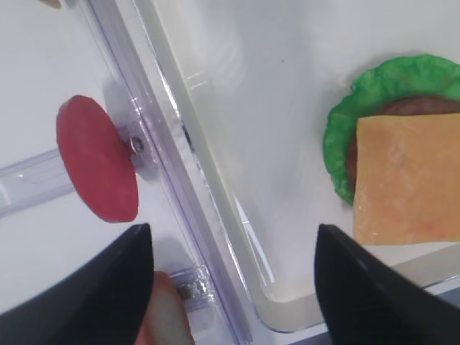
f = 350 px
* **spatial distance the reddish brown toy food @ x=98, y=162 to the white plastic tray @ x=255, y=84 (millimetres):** 120
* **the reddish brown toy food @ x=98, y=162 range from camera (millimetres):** 196
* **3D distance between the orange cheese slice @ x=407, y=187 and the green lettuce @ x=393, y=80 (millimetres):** 71
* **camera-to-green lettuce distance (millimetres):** 236
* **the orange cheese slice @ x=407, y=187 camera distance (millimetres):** 221
